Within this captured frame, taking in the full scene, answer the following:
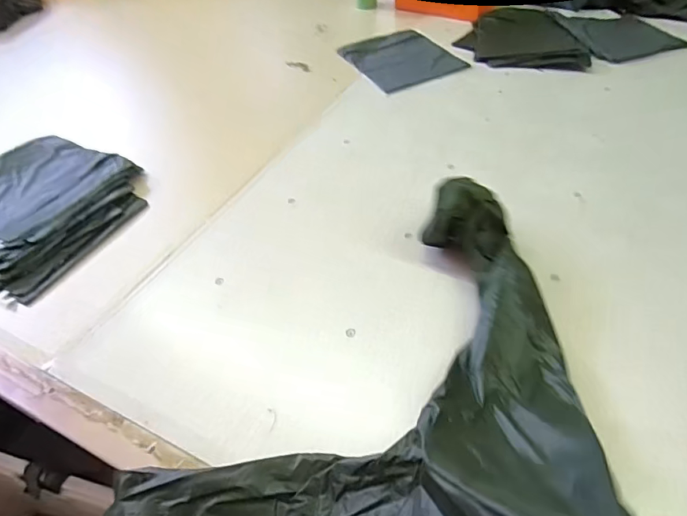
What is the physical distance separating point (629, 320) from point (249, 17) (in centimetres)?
208.1

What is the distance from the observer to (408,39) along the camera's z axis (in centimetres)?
129.4

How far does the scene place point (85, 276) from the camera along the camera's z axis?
30.90 inches

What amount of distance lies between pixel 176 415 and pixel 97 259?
356 mm

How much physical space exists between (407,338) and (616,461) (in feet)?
0.959

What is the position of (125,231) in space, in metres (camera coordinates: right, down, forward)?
(-0.397, -0.049, 0.854)

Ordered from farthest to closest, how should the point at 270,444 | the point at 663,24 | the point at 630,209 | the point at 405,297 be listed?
1. the point at 663,24
2. the point at 630,209
3. the point at 405,297
4. the point at 270,444

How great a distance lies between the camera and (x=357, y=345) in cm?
64.7

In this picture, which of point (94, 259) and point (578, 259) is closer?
point (578, 259)

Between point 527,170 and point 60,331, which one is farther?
point 527,170

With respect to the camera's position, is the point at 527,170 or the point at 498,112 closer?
the point at 527,170

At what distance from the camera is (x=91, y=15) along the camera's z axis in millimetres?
1890

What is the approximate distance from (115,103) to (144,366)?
1.731 metres

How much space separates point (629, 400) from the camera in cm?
56.2

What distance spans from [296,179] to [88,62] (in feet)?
4.982

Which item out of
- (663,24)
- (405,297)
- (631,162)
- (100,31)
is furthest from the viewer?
(100,31)

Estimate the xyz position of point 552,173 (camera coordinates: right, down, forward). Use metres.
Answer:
(0.411, -0.165, 0.865)

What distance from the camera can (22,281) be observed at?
30.46 inches

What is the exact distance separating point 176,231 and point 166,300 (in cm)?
15.2

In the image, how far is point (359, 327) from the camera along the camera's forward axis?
0.665 m

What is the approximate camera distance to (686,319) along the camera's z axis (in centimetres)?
62.3

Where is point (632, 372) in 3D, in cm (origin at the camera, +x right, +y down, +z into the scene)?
(39.3, 15.5, 59.2)

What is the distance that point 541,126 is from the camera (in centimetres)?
98.4
